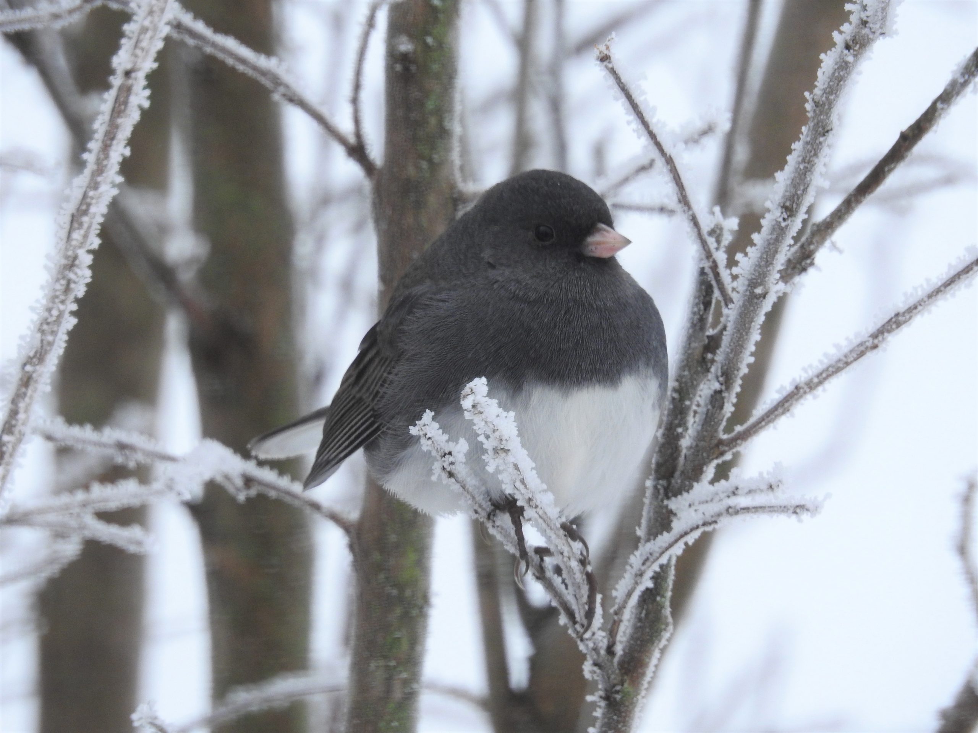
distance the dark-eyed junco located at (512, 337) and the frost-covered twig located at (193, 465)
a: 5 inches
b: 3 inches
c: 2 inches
b

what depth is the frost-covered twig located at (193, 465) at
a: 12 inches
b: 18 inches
a

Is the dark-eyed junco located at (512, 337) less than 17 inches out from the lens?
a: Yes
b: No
a

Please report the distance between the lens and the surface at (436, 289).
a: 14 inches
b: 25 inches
a

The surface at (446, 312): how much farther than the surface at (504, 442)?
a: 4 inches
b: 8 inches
a

